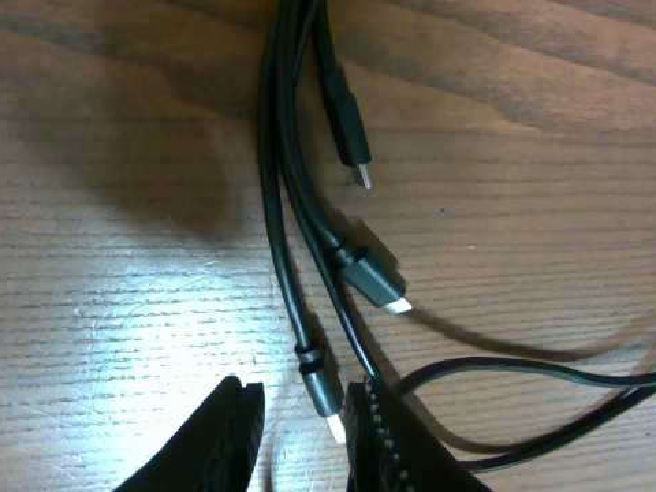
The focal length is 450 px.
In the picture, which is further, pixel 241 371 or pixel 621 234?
pixel 621 234

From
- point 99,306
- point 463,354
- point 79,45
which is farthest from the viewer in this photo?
point 463,354

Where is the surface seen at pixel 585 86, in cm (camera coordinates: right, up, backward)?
(8.0, 4.9, -14.1)

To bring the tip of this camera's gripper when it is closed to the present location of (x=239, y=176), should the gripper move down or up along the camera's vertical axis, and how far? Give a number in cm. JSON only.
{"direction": "up", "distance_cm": 5.3}

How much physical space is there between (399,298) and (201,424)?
0.08 meters

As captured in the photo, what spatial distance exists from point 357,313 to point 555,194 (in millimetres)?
77

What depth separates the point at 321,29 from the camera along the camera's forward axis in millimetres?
113

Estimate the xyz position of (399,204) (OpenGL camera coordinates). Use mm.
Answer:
(22, 13, -136)

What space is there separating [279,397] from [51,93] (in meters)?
0.11

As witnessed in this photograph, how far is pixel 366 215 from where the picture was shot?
134 millimetres

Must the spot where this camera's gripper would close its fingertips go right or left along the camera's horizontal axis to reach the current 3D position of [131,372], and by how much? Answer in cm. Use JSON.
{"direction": "left", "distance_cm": 5.3}

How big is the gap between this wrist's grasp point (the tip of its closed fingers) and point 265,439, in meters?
0.07

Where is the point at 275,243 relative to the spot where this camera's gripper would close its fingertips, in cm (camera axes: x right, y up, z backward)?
(-0.9, 3.4, -3.2)

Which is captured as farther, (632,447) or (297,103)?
(632,447)

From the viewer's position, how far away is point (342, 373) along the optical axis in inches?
5.91

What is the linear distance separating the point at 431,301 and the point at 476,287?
17mm

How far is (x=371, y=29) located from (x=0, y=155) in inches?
3.86

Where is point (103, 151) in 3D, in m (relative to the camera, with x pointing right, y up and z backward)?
(-0.057, 0.024, -0.109)

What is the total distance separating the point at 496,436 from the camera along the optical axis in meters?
0.18

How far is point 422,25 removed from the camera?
0.397 ft

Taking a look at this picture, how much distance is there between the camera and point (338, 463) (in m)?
0.16

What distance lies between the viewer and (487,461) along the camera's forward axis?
18.3 cm

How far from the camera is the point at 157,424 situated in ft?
0.45

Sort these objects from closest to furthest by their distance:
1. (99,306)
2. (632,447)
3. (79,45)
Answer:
(79,45) → (99,306) → (632,447)

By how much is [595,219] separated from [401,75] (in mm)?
89

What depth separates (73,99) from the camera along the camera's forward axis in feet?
0.34

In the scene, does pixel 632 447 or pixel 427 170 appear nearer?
pixel 427 170
